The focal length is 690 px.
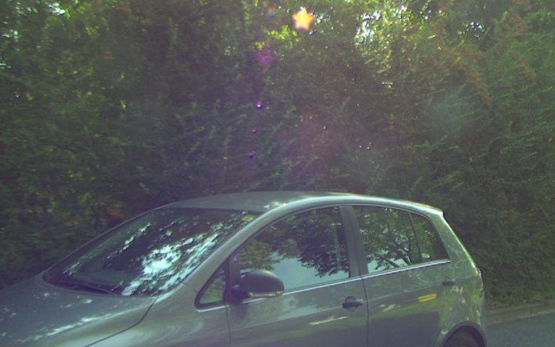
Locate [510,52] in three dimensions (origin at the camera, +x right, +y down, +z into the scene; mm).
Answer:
(3194, -1596, 9775)

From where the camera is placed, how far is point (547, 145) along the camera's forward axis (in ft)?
37.7

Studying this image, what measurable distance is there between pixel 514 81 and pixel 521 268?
108 inches

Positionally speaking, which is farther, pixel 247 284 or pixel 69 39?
pixel 69 39

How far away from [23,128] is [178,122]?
1.65m

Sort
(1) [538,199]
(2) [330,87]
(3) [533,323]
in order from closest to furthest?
(2) [330,87]
(3) [533,323]
(1) [538,199]

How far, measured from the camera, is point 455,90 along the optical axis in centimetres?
948

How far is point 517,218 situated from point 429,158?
2.24 metres

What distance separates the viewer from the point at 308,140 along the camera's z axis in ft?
25.6

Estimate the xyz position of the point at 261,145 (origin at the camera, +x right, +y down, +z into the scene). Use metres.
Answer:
(-0.17, -0.27, 7.11)

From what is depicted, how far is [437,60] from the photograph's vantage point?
30.2 feet

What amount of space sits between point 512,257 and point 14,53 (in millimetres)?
7882

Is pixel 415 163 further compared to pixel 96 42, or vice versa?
pixel 415 163

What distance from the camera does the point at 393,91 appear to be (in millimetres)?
9559

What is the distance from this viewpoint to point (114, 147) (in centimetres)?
667

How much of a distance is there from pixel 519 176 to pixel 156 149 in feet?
21.3

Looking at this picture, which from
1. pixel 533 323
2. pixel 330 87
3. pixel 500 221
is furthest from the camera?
pixel 500 221

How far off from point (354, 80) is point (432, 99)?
1.65 metres

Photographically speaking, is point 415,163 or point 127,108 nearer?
point 127,108

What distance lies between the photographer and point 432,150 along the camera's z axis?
908cm

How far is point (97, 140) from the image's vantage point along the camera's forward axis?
667 centimetres

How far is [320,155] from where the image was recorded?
7.76 meters

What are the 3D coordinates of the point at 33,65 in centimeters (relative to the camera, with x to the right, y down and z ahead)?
(-209, -89, 585)
